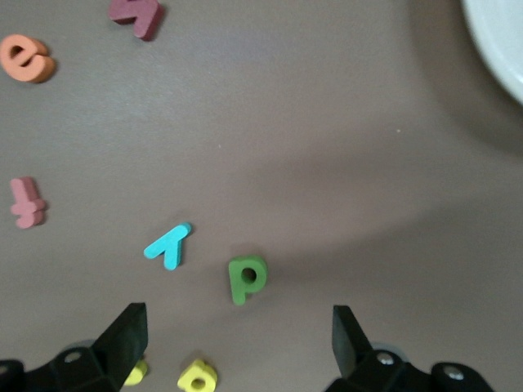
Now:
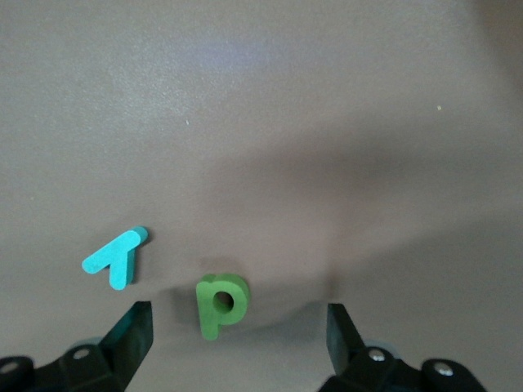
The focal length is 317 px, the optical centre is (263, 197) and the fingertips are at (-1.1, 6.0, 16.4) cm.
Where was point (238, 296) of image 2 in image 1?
[259, 271]
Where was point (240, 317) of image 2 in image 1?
[261, 286]
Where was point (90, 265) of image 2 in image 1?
[149, 252]
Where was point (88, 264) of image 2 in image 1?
[148, 251]
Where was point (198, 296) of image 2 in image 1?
[230, 271]
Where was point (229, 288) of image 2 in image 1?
[252, 265]
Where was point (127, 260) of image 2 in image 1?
[177, 247]
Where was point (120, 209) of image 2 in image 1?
[170, 210]
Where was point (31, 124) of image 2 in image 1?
[104, 151]
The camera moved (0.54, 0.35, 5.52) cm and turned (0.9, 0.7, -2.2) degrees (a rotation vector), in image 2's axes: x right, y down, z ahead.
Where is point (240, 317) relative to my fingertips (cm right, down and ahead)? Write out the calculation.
In image 1: (261, 286)
Lens distortion: small
Corrected for the turn = (261, 286) rotated by (-0.9, -0.7, 2.2) degrees = (254, 291)
Shift in y = 291 − 317 = -26 px
Pixels from centre = 291 − 197 = 94 px
Depth = (focal length × move down − pixels from centre × move ahead) / shift = (317 × 0.35 − 94 × 5.52) / (-26) = (110.95 − 518.88) / (-26) = -407.93 / (-26) = 15.7 cm
Right of the camera = (x − centre x) × depth / focal length = (240 − 263) × 15.7 / 317 = -1.1 cm
Down from the camera = (y − centre y) × depth / focal length = (317 − 197) × 15.7 / 317 = 5.9 cm
Offset = (right, down, depth) − fingertips = (-1.1, 5.9, 15.7) − (-1.1, 6.0, 16.4) = (0.0, -0.1, -0.7) cm
Would closing now pinch that exact spot? yes
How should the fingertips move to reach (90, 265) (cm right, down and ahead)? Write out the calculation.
In image 1: (149, 252)
Lens distortion: small
Corrected for the turn = (149, 252) rotated by (-0.9, -0.7, 2.2) degrees = (142, 253)
Shift in x = 142 − 90 = 52 px
Pixels from centre = 142 − 263 = -121 px
Depth = (focal length × move right − pixels from centre × move ahead) / shift = (317 × 0.54 − (-121) × 5.52) / 52 = (171.18 − (-667.92)) / 52 = 839.1 / 52 = 16.1 cm
Right of the camera = (x − centre x) × depth / focal length = (90 − 263) × 16.1 / 317 = -8.8 cm
Down from the camera = (y − centre y) × depth / focal length = (265 − 197) × 16.1 / 317 = 3.5 cm
Offset = (right, down, depth) − fingertips = (-8.8, 3.5, 16.1) − (-1.1, 6.0, 16.4) = (-7.7, -2.5, -0.3) cm
Would closing now pinch that exact spot? no
